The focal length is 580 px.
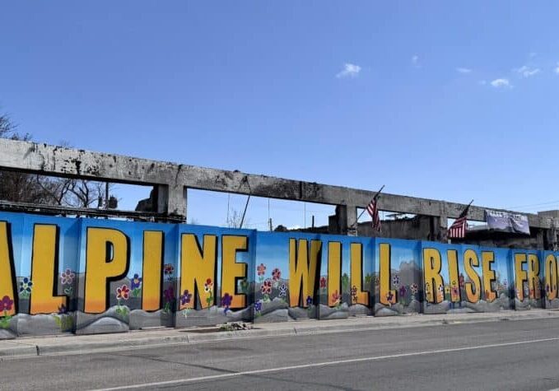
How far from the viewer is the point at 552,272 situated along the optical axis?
28.7m

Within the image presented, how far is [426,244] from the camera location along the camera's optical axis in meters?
22.3

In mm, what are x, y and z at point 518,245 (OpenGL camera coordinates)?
(20469, -4306, -49375)

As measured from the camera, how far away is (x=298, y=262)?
1828 centimetres

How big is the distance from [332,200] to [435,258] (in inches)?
210

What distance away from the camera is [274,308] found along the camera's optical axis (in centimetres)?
1759

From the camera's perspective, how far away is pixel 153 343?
12.8 meters

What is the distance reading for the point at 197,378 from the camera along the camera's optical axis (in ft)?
27.0

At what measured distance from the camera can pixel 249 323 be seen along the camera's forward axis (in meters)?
16.7

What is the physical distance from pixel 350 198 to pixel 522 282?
11077 mm

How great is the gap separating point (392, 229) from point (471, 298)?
1483cm

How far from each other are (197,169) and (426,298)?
10.8 m

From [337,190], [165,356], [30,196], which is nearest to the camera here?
[165,356]

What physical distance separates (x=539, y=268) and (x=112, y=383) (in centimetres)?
2513

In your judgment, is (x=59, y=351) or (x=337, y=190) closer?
(x=59, y=351)

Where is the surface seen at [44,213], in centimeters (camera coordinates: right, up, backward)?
(-584, -45, -1434)

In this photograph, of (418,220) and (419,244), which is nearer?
(419,244)

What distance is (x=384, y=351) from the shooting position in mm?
11375

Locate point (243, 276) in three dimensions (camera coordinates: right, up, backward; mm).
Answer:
(-1067, -2377, -16969)

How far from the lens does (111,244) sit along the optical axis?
14.4 m

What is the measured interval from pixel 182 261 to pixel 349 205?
25.5 feet

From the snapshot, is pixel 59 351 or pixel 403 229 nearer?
pixel 59 351

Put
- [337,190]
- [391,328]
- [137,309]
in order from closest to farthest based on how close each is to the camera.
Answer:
1. [137,309]
2. [391,328]
3. [337,190]
